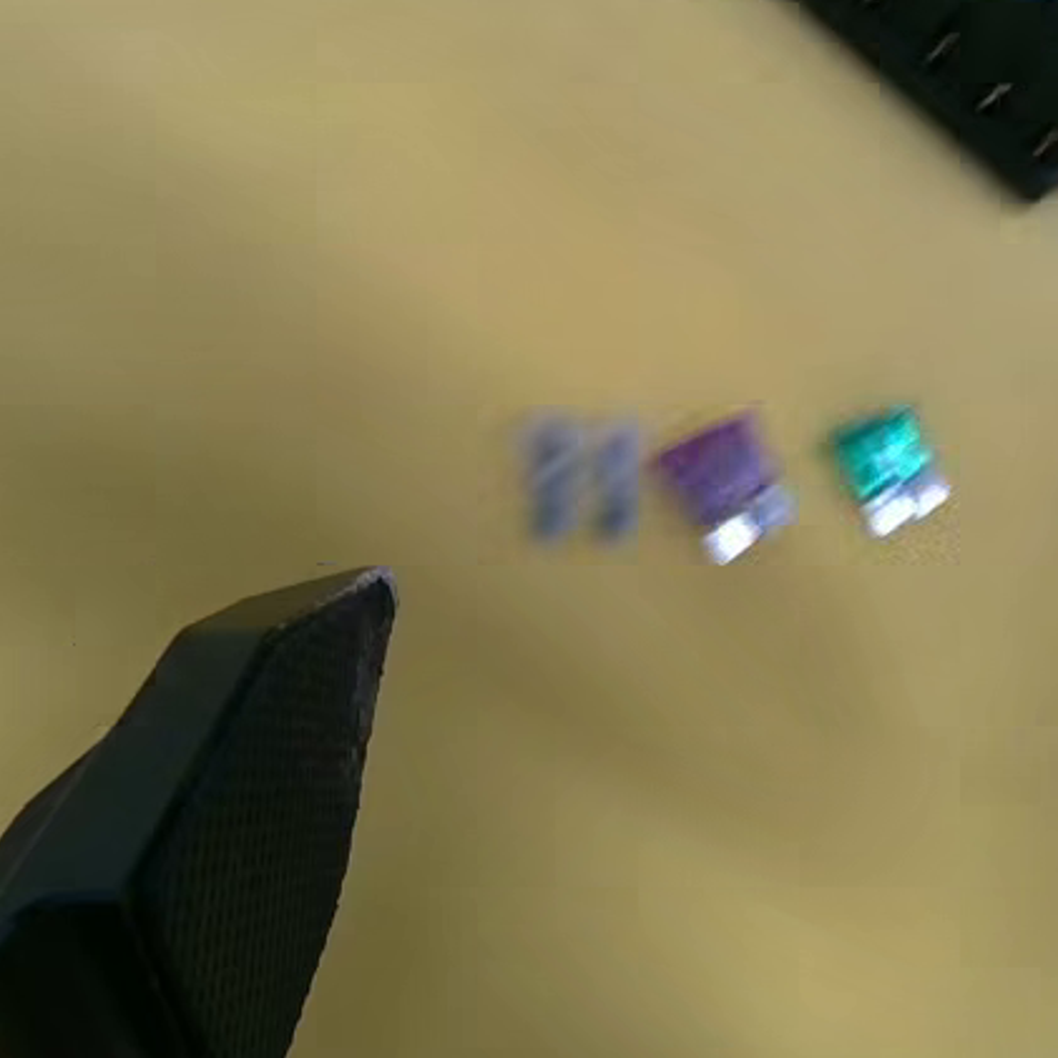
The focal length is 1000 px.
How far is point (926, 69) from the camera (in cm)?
20.9
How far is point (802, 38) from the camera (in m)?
0.217
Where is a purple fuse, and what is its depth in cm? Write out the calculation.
Location: (719, 473)
Endpoints: (699, 435), (753, 540)
Apparent size = √((753 - 699)² + (540 - 435)²) = 118 px
Real size ≈ 1.8 cm
Depth = focal length · real size / apparent size = 1000 · 1.8 / 118 = 15.3 cm
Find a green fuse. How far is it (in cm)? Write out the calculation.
Location: (885, 461)
Endpoints: (867, 418), (913, 518)
Apparent size = √((913 - 867)² + (518 - 418)²) = 110 px
Real size ≈ 1.9 cm
Depth = focal length · real size / apparent size = 1000 · 1.9 / 110 = 17.3 cm
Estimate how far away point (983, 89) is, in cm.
20.9
